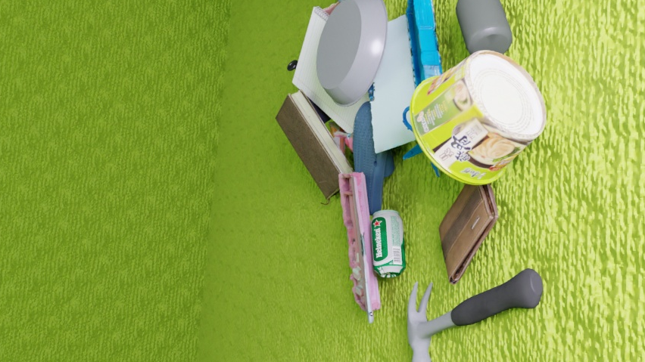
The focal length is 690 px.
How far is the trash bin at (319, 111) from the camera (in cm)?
147.4
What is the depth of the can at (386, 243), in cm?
111.2
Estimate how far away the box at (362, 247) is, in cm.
114.5
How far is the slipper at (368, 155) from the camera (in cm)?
119.8
